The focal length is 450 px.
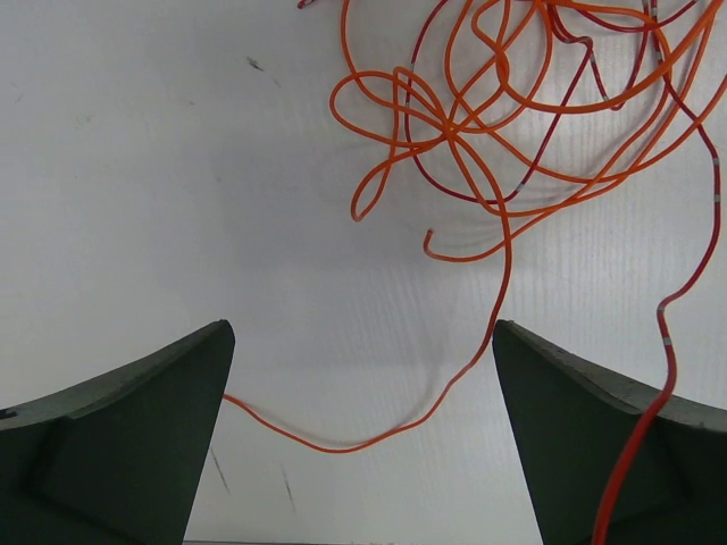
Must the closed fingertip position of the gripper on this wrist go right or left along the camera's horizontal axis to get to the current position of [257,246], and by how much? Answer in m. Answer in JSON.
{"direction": "left", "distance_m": 0.043}

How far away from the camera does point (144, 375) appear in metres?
0.098

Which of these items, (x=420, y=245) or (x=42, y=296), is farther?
(x=42, y=296)

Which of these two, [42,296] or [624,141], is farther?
[42,296]

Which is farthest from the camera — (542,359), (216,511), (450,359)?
(216,511)

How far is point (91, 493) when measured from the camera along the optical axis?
7.6 cm

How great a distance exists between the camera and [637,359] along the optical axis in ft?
0.633

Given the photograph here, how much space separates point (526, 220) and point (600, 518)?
12.4cm

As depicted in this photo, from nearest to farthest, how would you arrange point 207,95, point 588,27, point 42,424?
1. point 42,424
2. point 588,27
3. point 207,95

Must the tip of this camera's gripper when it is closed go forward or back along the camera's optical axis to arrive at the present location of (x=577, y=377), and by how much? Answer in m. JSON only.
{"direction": "back", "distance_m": 0.057}

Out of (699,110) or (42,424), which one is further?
(699,110)

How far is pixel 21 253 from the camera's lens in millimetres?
241

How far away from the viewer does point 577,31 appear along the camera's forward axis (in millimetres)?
150

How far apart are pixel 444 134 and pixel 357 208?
0.156 feet

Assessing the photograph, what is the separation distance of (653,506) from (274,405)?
20.5cm

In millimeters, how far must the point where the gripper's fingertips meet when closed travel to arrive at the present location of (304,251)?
69

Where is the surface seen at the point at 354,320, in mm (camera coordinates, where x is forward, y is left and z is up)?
(215, -2, -16)

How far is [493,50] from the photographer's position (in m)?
0.158

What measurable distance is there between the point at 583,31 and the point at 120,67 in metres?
0.184

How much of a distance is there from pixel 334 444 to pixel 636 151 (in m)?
0.203

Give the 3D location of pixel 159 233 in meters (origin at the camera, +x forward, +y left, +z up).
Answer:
(0.218, 0.094, 0.027)

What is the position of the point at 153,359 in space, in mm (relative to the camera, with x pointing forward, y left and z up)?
(109, 48, -17)

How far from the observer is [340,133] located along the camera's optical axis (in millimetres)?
181

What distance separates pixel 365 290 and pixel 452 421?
8.4cm

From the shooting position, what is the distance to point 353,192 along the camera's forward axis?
190mm

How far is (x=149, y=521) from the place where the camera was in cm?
9.6

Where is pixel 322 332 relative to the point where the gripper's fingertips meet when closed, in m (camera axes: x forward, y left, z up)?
(0.072, 0.013, -0.004)
